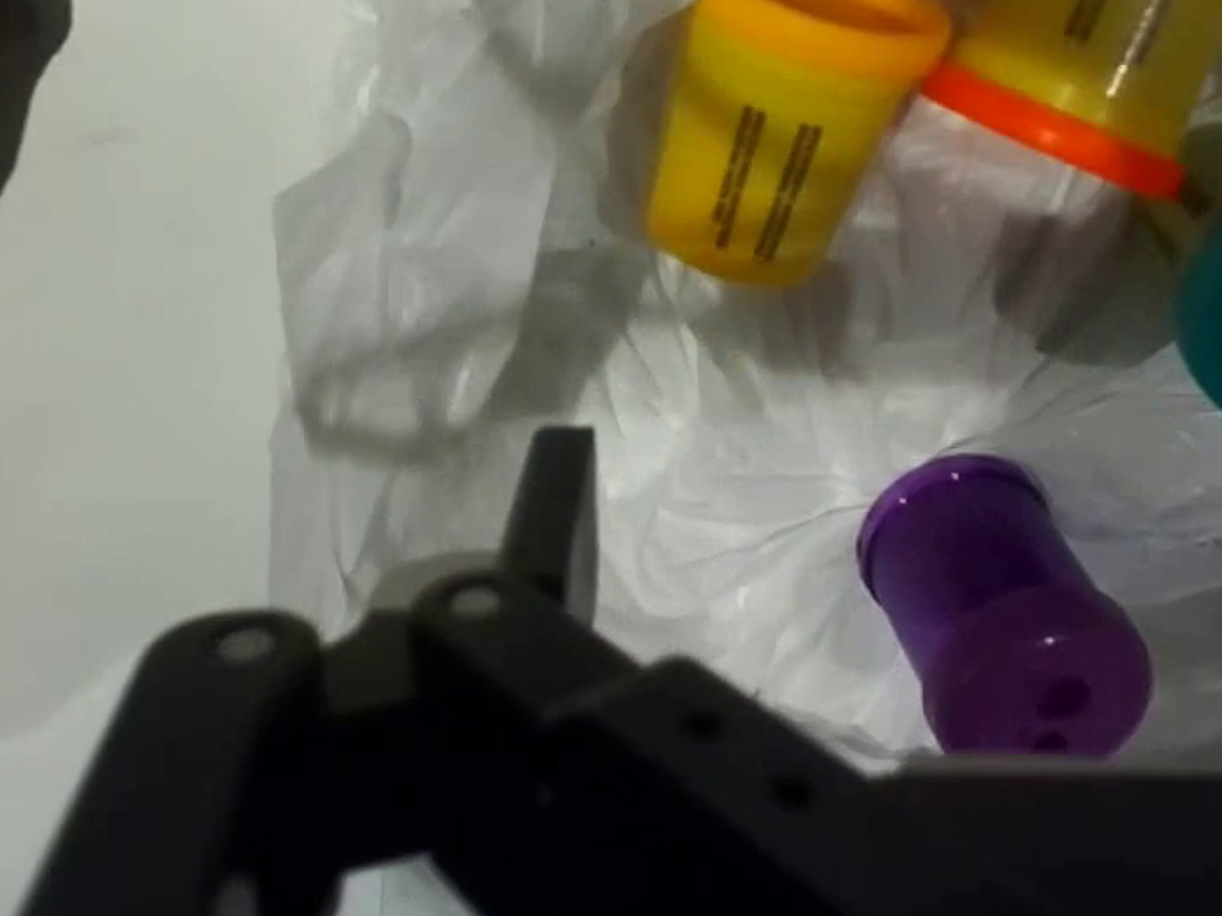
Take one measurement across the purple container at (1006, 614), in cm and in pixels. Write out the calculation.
True size ≈ 4.1 cm
Edge pixels: (909, 663), (1087, 575)
Size in the image = sqrt((1087 - 909)^2 + (663 - 575)^2) = 199 px
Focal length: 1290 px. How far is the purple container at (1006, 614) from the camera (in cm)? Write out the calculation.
Distance from the camera = focal length * true size / size in the image = 1290 * 4.1 / 199 = 26.6 cm
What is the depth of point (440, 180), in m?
0.198
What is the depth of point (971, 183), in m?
0.271
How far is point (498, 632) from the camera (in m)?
0.111
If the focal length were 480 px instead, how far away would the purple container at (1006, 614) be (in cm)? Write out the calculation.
Distance from the camera = focal length * true size / size in the image = 480 * 4.1 / 199 = 9.9 cm
